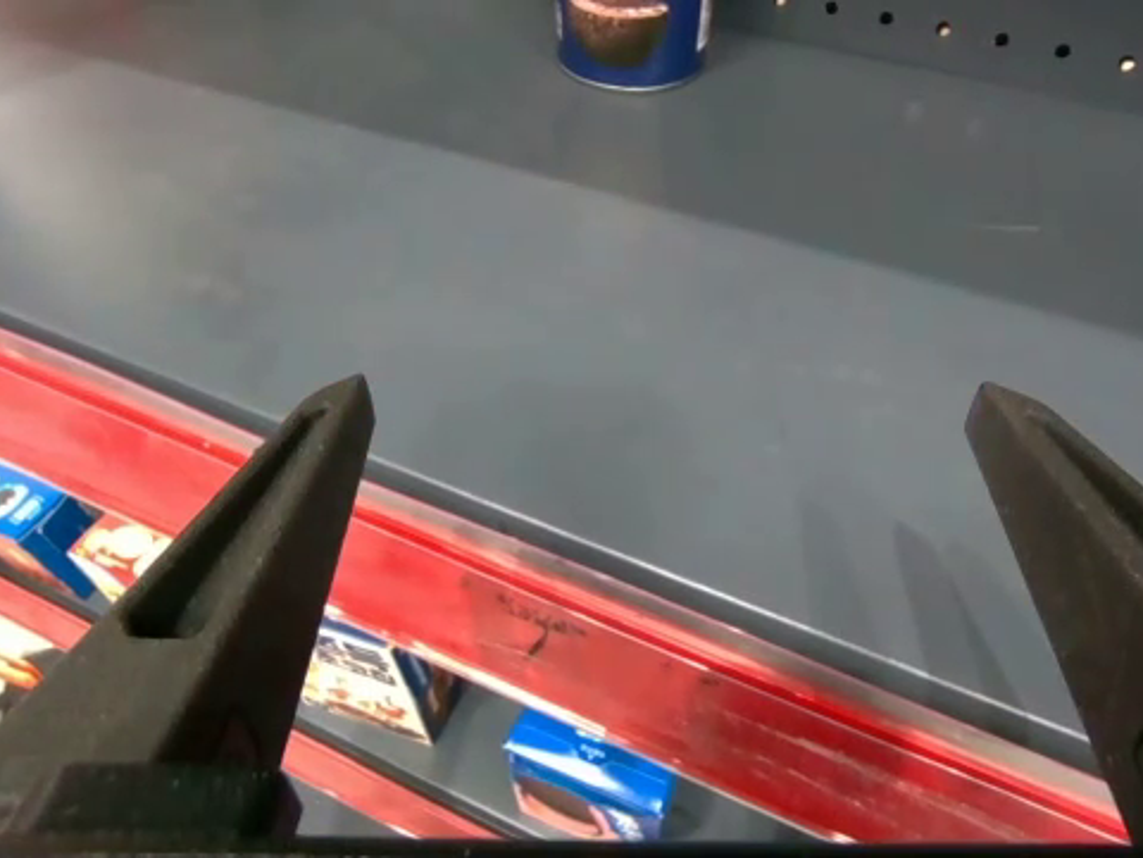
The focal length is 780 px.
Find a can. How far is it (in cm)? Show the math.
Position in the image: (632, 39)
Edges: (560, 45), (706, 45)
Size in pixels = 706 − 560 = 146 px
Real size ≈ 5.8 cm
Depth = focal length × real size / size in pixels = 780 × 5.8 / 146 = 31.0 cm
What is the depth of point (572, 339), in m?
0.212
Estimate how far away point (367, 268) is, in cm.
22.9
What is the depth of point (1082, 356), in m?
0.207
